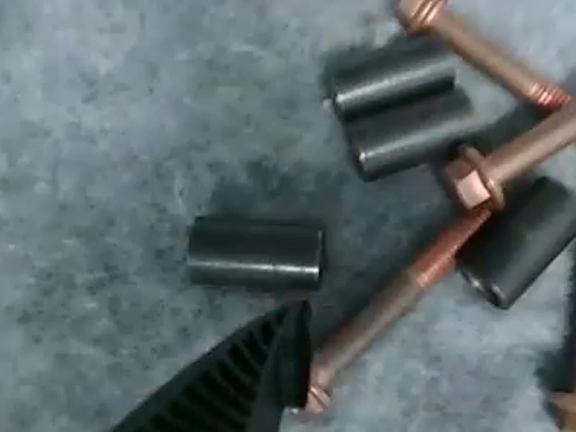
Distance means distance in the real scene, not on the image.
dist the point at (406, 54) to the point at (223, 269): 2.9in
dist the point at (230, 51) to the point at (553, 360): 4.9in
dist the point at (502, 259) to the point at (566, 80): 2.5in
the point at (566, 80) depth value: 7.3in
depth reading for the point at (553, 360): 6.5in
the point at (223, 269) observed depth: 6.5in
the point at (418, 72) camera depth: 6.7in
